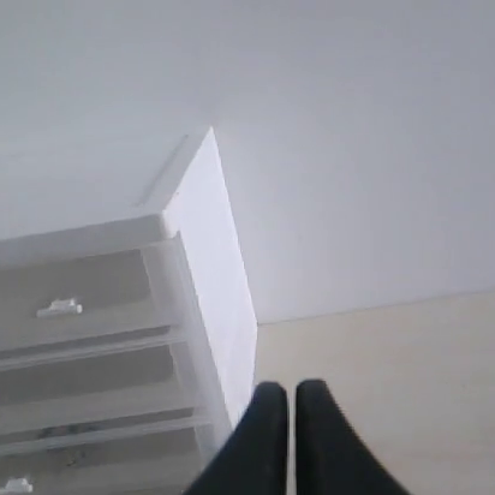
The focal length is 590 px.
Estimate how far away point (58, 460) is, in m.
0.48
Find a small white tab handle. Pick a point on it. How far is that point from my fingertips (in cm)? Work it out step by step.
Where the fingertips would meet: at (292, 421), depth ≈ 12.0 cm
Small white tab handle: at (65, 306), depth ≈ 41.2 cm
Ahead = object depth − fingertip depth = 41.2 − 12.0 = 29.2 cm
Right of the fingertips ≈ -15.8 cm
Down from the fingertips ≈ -0.3 cm
Total distance = √(ahead² + right² + down²) = √(29.2² + (-15.8)² + (-0.3)²) = 33.2 cm
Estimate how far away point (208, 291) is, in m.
0.45
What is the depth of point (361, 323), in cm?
66.9
